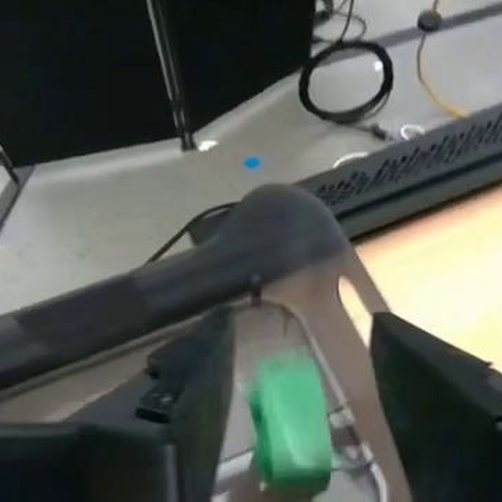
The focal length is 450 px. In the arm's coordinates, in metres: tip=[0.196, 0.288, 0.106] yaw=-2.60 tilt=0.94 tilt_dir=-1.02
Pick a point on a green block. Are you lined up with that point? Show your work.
Green block: pixel (286, 417)
Going straight down, the gripper lands at: (301, 389)
Offset right in the picture ≈ -0.006 m
Offset up in the picture ≈ -0.009 m
Picture right, in the arm's axes = (cos(yaw), sin(yaw)) = (cos(-2.60), sin(-2.60)) = (-0.857, -0.516)
Picture up, in the arm's axes = (-sin(yaw), cos(yaw)) = (0.516, -0.857)
Move = offset right · picture right + offset up · picture up = -0.006 · (-0.857, -0.516) + (-0.009) · (0.516, -0.857) = (0.000, 0.011) m
New position = tip + move = (0.196, 0.288) + (0.000, 0.011) = (0.196, 0.299) m
Length of the move = √(0.000² + 0.011²) = 0.011 m
Lined up (within 0.02 m)? 0.011 < 0.02, so yes
